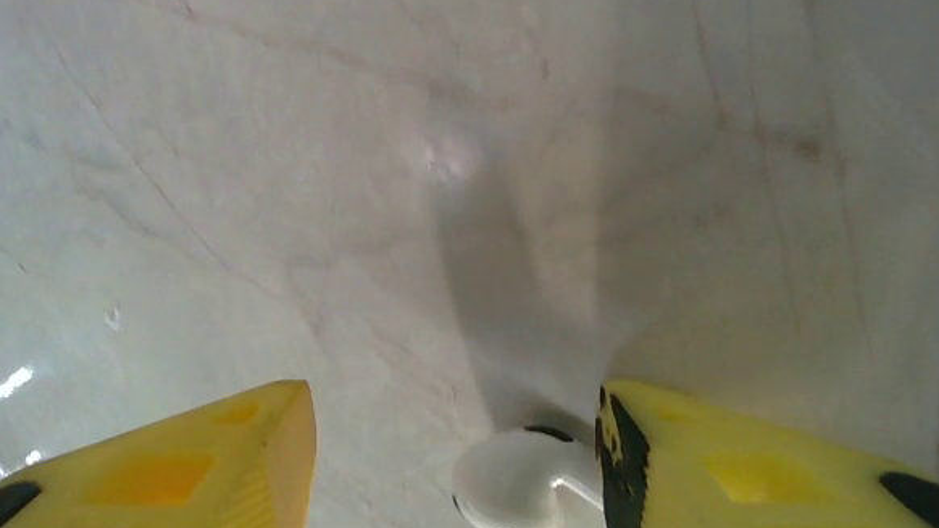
Operator: Exercise: find the lateral displacement from the fingertips to the white stemmed plastic earbud.
Robot: right: 0.3 inches
Operator: Find how much the white stemmed plastic earbud is above or below the end effector axis, per the wrist camera.
Robot: down: 0.7 inches
